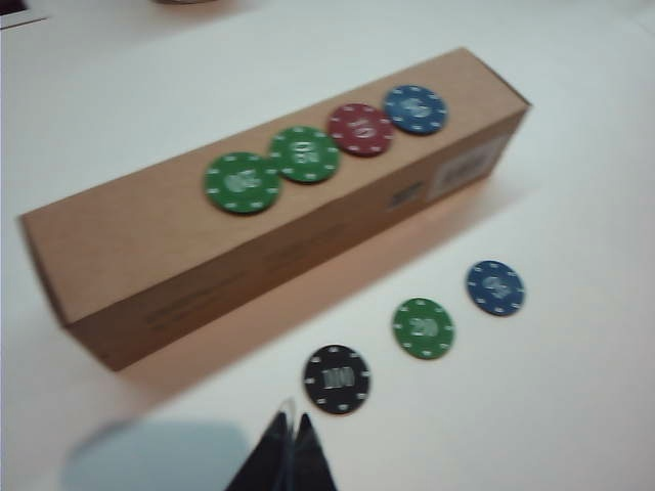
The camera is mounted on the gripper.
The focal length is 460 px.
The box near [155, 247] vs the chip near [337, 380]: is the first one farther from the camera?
No

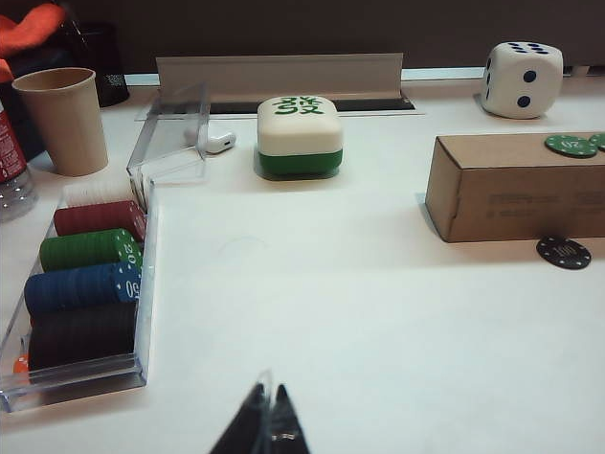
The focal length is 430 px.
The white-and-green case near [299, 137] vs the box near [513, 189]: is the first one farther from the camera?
Yes

